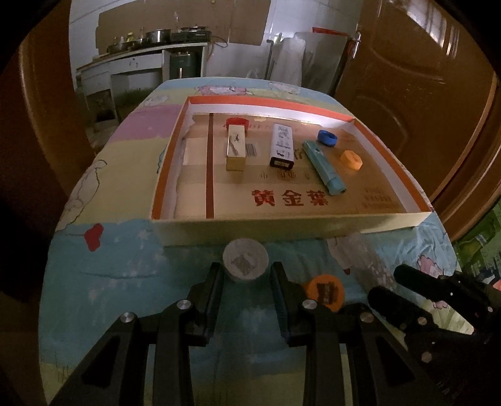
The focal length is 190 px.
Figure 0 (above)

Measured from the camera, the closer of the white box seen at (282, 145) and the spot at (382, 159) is the white box seen at (282, 145).
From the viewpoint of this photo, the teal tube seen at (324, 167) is 0.19 meters away.
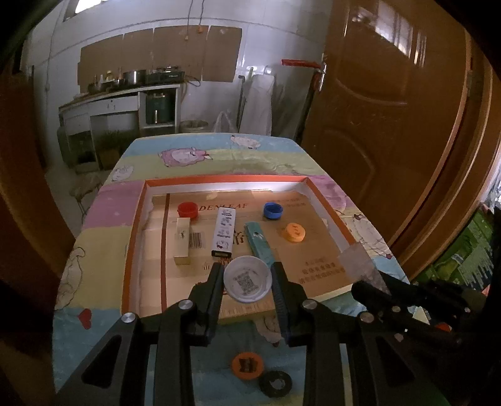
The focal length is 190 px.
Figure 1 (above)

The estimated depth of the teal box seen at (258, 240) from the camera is 0.25 meters.
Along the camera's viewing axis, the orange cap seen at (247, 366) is 0.14 meters out.
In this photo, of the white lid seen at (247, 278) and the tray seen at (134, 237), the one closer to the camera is the white lid.
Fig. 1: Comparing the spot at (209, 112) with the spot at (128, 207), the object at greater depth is the spot at (209, 112).
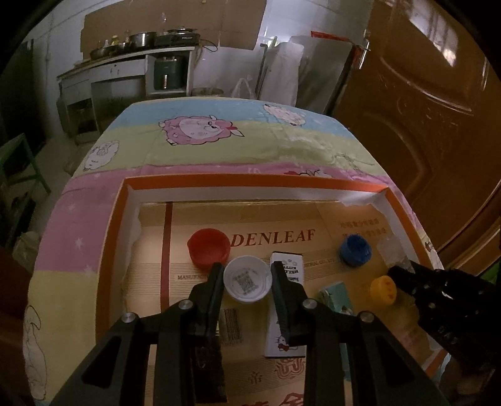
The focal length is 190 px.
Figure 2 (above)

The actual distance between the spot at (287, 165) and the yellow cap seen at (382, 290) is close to 0.18 meters.
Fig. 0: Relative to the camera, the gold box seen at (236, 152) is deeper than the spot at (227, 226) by 0.06 meters.
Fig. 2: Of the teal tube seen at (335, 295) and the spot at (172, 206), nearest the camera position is the teal tube seen at (335, 295).
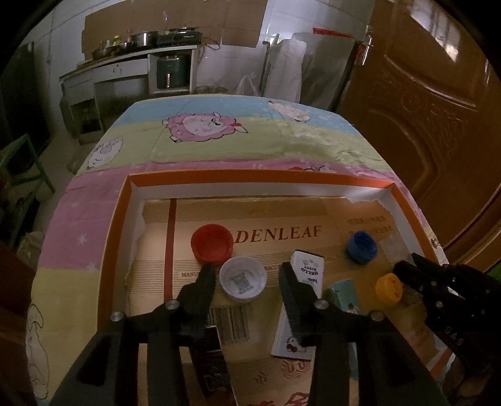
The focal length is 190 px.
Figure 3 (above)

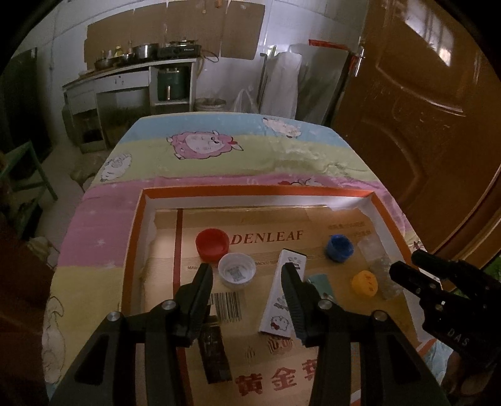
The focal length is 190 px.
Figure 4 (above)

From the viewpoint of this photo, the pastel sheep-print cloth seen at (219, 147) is 0.30 meters away.
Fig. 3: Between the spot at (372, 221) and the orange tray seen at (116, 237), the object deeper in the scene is the spot at (372, 221).
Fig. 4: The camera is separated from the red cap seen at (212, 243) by 0.17 meters.
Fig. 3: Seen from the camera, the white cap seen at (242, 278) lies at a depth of 0.12 meters.
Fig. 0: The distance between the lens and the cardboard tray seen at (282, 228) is 0.13 meters.
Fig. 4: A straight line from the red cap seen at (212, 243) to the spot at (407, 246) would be 0.23 meters long.
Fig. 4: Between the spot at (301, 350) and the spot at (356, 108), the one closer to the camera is the spot at (301, 350).
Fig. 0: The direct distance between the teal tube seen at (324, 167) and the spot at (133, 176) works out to 0.20 meters.
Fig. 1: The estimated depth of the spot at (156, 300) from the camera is 0.18 meters.
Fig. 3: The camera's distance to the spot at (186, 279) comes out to 0.12 meters.
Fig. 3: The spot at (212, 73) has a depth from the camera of 1.37 meters.
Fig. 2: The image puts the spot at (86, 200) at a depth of 0.15 meters.
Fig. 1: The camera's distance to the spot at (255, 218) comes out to 0.29 meters.
